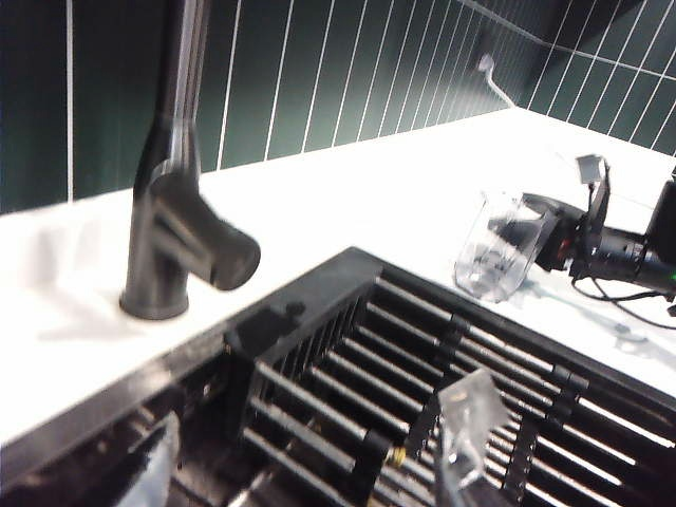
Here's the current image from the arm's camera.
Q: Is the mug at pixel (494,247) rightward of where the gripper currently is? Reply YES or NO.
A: YES
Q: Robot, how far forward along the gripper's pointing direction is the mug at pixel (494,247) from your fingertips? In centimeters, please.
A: 38.0
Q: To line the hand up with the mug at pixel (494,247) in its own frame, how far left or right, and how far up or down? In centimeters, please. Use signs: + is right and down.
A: (16.0, 15.7)
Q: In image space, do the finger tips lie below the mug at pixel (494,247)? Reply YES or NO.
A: YES
